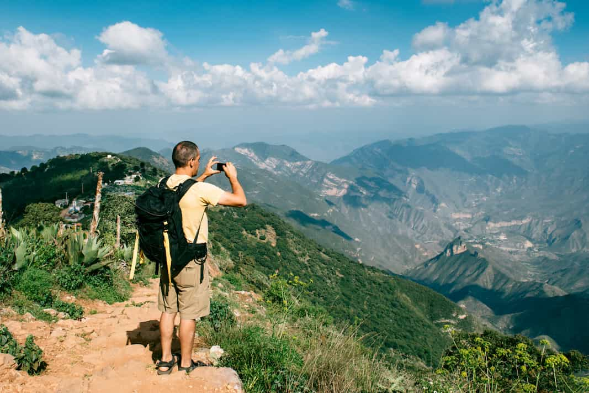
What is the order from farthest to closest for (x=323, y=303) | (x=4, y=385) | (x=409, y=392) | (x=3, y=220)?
(x=323, y=303) > (x=3, y=220) > (x=409, y=392) > (x=4, y=385)

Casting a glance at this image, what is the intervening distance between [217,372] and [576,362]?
21923mm

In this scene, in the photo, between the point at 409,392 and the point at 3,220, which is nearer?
the point at 409,392

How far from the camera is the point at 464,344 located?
6973 millimetres

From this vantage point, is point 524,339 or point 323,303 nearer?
point 524,339

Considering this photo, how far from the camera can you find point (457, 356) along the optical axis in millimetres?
6969

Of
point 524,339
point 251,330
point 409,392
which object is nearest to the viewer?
point 409,392

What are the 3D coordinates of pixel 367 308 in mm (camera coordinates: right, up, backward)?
(11862, -18242, -55500)

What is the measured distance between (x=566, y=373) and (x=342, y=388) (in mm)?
17885

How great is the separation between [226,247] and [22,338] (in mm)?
37101

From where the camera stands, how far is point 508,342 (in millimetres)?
24594

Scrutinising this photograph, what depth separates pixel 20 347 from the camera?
3537mm

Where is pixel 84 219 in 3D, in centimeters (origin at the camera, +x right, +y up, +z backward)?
(-1911, -211, -3098)

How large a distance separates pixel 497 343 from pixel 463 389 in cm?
2411

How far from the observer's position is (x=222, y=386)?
3.12m

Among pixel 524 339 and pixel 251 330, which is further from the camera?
pixel 524 339

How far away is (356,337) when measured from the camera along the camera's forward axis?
4418 mm

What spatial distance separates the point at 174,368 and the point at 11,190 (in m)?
74.0

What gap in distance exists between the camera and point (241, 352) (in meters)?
3.63

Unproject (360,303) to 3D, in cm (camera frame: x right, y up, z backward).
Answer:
(1081, -1754, -5612)

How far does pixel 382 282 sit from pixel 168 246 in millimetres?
72605

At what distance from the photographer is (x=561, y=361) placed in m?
3.71

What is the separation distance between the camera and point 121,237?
1318 centimetres
